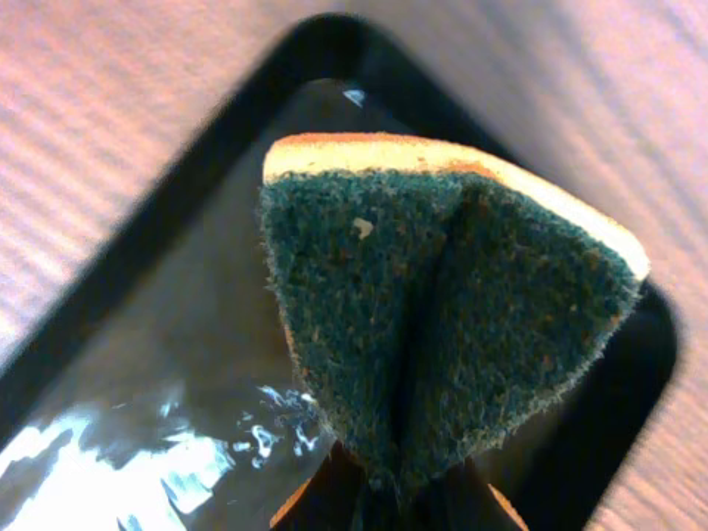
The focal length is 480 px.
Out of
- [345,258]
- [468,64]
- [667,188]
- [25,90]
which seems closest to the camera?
[345,258]

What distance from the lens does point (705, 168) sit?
0.228m

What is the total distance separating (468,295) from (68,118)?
0.162 metres

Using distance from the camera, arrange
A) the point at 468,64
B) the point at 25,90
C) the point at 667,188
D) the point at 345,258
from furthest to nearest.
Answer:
the point at 667,188
the point at 468,64
the point at 25,90
the point at 345,258

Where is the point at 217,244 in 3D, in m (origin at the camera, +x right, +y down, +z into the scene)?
(-0.049, -0.008, 0.178)

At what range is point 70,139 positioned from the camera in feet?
0.557

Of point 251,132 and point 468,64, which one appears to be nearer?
point 251,132

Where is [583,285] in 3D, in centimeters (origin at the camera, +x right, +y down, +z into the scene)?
(2.9, 0.3, 5.8)

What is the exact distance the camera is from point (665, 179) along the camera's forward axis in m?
0.223

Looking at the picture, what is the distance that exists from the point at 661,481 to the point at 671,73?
204mm

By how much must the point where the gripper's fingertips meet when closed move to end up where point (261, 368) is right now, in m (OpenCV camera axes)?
(-0.042, 0.004, 0.087)

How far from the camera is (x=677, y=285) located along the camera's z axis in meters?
0.226

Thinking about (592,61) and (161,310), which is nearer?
(161,310)

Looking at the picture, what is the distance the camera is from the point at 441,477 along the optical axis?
0.066 meters

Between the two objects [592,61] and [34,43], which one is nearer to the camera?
[34,43]

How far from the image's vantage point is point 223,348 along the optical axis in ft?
0.587

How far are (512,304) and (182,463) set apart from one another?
0.509 ft

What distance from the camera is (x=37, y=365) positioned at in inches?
6.52

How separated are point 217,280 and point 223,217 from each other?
0.076ft

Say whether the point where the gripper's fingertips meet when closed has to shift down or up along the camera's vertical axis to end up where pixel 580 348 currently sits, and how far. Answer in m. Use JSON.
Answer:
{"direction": "up", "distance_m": 0.023}

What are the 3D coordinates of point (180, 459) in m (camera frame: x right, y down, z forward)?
(-0.062, 0.069, 0.176)

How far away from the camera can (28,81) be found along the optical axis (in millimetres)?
167

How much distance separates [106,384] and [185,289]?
0.134ft

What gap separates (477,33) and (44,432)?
8.74 inches

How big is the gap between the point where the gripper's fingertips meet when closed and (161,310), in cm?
11.0

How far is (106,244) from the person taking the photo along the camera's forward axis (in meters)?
0.172

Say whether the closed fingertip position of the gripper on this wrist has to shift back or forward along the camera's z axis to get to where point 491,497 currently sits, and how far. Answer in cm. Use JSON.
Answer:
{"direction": "back", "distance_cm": 3.4}
